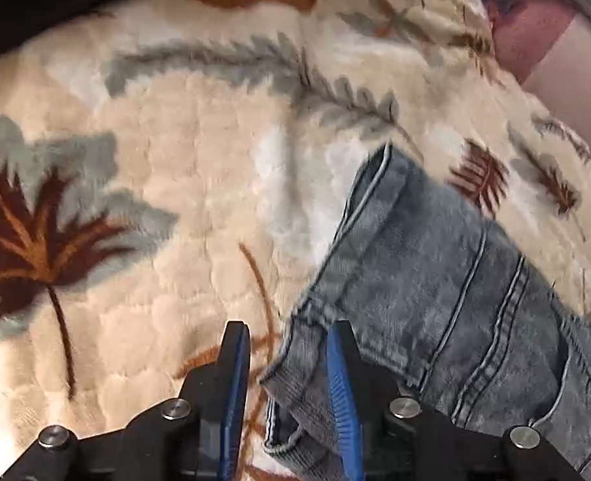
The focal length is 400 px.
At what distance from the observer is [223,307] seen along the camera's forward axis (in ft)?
0.564

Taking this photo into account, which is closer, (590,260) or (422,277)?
(422,277)

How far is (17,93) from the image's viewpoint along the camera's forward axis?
16.7 cm

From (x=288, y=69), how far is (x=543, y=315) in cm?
22.4

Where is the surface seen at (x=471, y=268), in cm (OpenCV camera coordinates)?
(8.9, 1.5, 18.9)

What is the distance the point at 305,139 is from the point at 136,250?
0.419ft

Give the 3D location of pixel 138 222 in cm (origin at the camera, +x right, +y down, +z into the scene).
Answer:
(-7.2, -0.8, 17.3)

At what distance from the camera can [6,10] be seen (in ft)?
0.539

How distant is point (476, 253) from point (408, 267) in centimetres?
4.3

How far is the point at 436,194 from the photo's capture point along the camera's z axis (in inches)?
7.75

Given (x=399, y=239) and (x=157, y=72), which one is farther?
(x=157, y=72)

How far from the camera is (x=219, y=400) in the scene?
0.083 m

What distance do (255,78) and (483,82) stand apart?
352 mm

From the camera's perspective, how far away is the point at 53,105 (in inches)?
6.90

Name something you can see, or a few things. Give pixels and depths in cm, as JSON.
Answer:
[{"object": "faded blue-grey denim pants", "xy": [457, 304], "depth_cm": 18.3}]

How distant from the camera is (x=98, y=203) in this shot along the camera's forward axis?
0.167 m

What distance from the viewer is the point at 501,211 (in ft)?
1.036

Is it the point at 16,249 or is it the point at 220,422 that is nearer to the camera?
the point at 220,422
